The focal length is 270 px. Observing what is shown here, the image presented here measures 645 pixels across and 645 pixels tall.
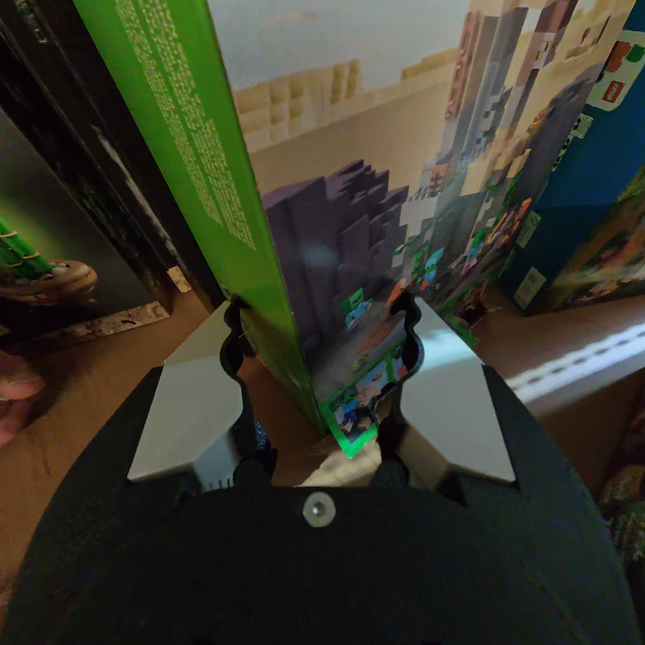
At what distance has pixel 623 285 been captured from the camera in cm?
23.1

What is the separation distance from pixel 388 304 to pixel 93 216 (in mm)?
223

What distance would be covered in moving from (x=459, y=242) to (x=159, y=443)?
0.152 metres

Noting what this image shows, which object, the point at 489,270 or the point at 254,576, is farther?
the point at 489,270

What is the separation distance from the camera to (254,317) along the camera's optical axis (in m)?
0.128

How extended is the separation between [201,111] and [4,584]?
0.268 m

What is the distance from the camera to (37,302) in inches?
8.81

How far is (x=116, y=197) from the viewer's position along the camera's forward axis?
0.732ft

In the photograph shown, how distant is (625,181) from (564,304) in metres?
0.110

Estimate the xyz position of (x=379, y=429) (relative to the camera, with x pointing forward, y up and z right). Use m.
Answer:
(0.192, -0.076, 0.040)

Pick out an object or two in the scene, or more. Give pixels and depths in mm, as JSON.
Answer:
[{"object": "tall green box", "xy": [216, 209], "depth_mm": 83}, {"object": "blue box", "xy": [593, 209], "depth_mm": 177}, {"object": "brown wooden shelf", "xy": [87, 401], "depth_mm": 226}]

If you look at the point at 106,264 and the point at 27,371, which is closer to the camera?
the point at 27,371

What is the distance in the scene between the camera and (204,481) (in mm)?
63

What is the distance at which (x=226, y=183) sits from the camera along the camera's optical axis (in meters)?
0.067

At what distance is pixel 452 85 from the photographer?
7.8 cm

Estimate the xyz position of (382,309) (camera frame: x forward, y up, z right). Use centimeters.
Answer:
(12.6, 0.6, 2.8)

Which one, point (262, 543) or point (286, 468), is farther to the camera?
point (286, 468)

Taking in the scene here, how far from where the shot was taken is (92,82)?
0.087 meters
